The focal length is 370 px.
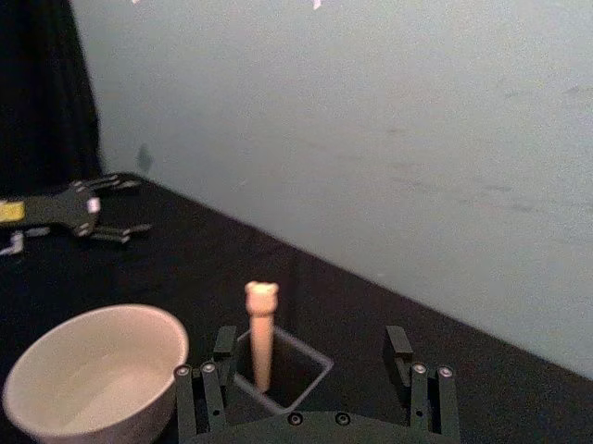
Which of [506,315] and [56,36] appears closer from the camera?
[506,315]

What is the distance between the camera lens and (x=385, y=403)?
357 mm

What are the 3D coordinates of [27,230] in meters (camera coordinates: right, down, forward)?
(-0.279, 0.009, 0.378)

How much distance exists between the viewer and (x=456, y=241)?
17.55 inches

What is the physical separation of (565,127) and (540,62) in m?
0.065

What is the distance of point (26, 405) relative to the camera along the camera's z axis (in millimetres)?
280

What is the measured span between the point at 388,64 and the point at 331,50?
3.30 inches

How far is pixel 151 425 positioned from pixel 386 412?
0.213 metres

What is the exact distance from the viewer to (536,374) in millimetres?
392

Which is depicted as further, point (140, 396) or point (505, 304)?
point (505, 304)

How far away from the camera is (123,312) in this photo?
1.154 feet

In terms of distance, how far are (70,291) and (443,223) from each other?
0.493 meters

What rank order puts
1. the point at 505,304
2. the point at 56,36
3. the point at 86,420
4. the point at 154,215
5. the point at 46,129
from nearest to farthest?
the point at 86,420
the point at 505,304
the point at 154,215
the point at 56,36
the point at 46,129

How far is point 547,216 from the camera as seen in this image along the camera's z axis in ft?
1.234

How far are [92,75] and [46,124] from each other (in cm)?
17.0

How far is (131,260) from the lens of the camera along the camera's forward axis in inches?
22.09

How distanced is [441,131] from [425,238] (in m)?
0.136

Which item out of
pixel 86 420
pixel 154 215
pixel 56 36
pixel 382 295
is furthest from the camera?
pixel 56 36

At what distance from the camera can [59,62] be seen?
854mm

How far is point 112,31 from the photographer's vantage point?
77.3cm

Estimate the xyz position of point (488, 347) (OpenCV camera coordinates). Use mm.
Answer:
(228, 147, 424)

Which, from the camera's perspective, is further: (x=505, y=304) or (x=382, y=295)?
(x=382, y=295)

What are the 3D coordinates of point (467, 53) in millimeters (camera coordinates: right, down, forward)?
(179, -175, 374)
